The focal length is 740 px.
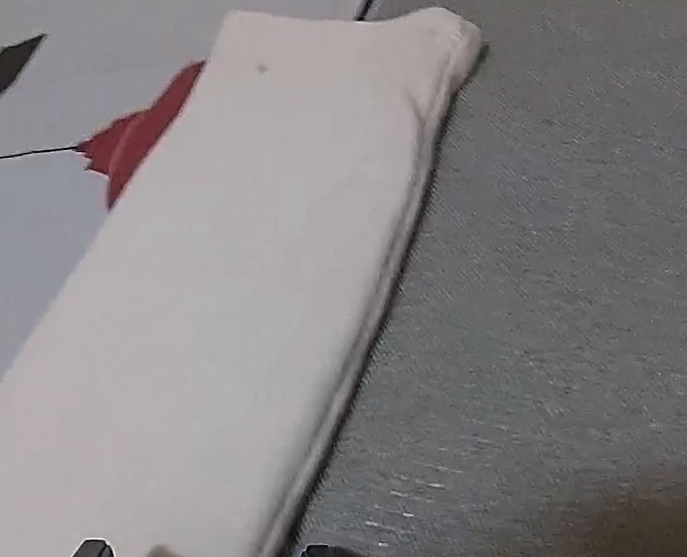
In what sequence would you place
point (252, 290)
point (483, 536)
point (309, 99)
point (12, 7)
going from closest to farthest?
1. point (483, 536)
2. point (252, 290)
3. point (309, 99)
4. point (12, 7)

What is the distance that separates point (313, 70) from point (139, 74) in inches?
3.27

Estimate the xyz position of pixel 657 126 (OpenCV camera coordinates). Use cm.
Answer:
(8.1, -4.0, 17.7)

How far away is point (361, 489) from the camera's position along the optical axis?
0.493 feet

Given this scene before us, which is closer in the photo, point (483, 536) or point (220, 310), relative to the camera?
point (483, 536)

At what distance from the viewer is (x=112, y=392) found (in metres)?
0.191

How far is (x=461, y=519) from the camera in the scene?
0.456ft

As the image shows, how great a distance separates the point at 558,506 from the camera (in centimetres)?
13.4

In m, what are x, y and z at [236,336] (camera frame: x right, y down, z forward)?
(-0.027, 0.014, 0.186)

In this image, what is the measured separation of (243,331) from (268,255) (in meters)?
0.023

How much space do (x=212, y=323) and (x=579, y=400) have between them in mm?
96

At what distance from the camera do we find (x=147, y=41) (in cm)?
29.3

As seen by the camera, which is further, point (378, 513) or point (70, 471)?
point (70, 471)

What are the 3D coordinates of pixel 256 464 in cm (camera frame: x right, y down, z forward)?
(-1.9, 4.2, 16.3)

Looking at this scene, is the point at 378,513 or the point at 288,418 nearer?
the point at 378,513

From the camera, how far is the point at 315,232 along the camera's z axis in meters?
0.196

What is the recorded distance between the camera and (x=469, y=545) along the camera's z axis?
136 millimetres

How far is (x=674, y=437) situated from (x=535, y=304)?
4.3 cm

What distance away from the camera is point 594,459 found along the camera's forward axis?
5.38 inches

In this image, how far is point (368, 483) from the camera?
0.151 metres

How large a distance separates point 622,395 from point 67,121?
235mm

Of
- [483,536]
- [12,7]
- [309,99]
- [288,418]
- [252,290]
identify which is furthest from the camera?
[12,7]

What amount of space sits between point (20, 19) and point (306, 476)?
336mm
